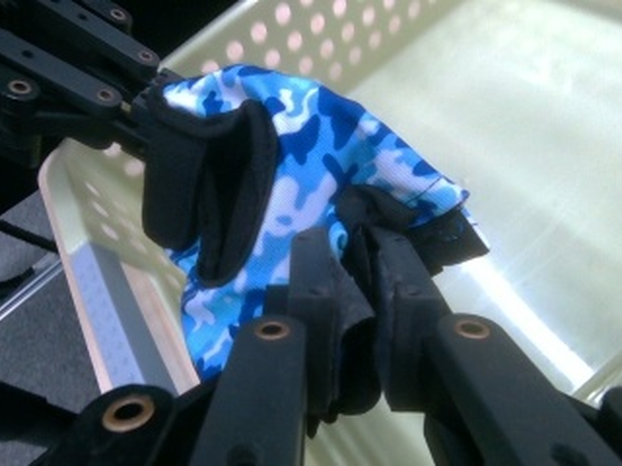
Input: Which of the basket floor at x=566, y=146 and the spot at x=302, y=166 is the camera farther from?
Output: basket floor
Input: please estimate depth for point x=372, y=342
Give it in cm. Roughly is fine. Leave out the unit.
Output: 8
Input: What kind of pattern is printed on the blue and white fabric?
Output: camouflage
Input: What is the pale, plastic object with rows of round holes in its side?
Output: a basket
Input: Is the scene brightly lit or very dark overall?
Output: brightly lit
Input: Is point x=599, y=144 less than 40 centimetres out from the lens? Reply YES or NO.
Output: YES.
